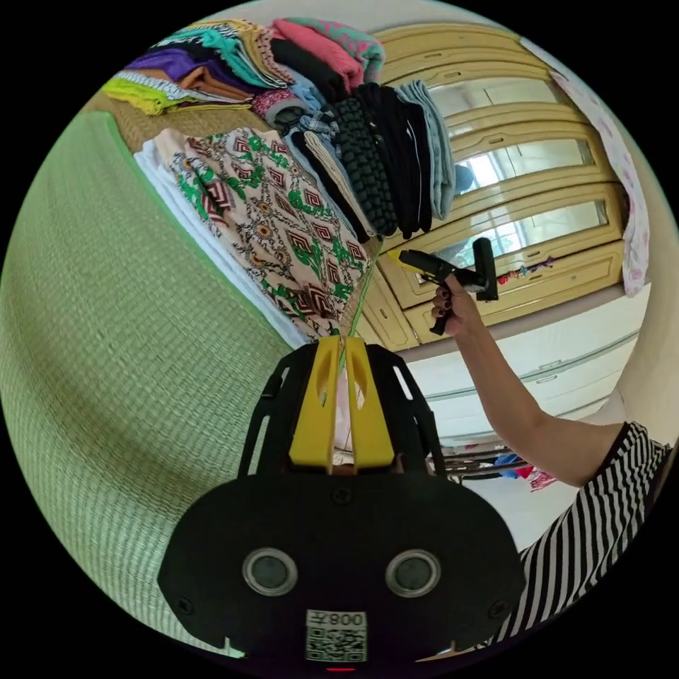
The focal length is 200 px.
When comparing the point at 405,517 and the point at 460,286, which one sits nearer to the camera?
the point at 405,517

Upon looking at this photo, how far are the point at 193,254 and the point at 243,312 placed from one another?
0.078 meters

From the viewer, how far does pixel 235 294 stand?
0.178 metres

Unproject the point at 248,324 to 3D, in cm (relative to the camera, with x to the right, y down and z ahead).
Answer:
(-9.5, -2.1, 18.6)

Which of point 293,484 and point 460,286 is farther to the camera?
point 460,286

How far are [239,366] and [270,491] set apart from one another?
14.7 centimetres

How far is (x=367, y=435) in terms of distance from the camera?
0.226 ft

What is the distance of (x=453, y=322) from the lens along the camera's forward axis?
0.308 meters

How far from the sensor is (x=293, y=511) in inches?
1.67

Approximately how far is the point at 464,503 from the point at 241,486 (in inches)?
2.65

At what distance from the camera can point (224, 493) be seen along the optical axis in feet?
0.144

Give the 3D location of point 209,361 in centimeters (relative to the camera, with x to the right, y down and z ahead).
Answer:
(-11.5, 1.3, 14.7)

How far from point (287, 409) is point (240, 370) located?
118 millimetres

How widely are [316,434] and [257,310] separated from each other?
16.6cm

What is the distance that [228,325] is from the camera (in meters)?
0.167

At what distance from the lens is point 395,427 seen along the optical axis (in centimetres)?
7.1

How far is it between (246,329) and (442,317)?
300mm

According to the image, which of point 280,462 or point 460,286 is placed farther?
point 460,286

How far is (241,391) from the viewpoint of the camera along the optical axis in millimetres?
167

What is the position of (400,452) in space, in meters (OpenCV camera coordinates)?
(0.020, 0.038, 0.063)

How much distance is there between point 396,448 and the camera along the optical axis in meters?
0.064
